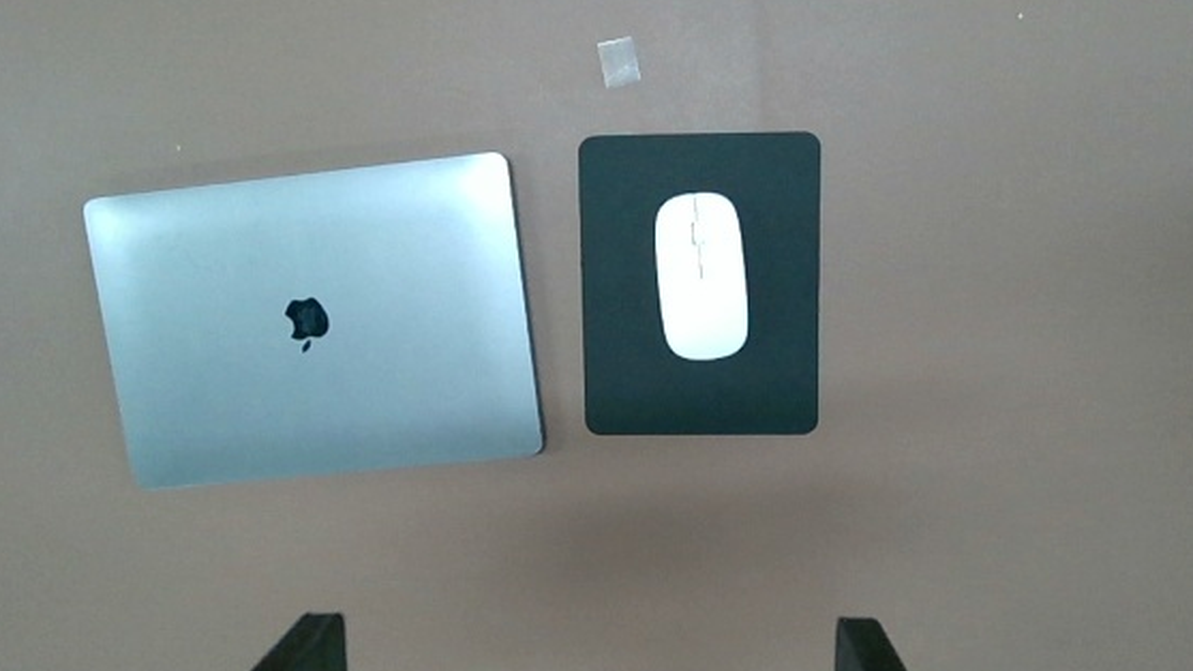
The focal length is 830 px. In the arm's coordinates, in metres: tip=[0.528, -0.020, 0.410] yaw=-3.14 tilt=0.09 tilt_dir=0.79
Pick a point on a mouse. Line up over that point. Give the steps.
Mouse: at (697, 236)
Going straight down, the gripper lands at: (668, 321)
Error right in the picture ≈ 0.021 m
Error up in the picture ≈ 0.058 m
Picture right, in the arm's axes = (cos(yaw), sin(yaw)) = (cos(-3.14), sin(-3.14)) = (-1.000, -0.002)
Picture up, in the arm's axes = (-sin(yaw), cos(yaw)) = (0.002, -1.000)
Move = error right × picture right + error up × picture up = 0.021 × (-1.000, -0.002) + 0.058 × (0.002, -1.000) = (-0.021, -0.058) m
Target = tip + move = (0.528, -0.020) + (-0.021, -0.058) = (0.507, -0.078) m
Distance to move = √((-0.021)² + (-0.058)²) = 0.062 m
Lined up before the move (within 0.02 m)? 0.062 ≥ 0.02, so no
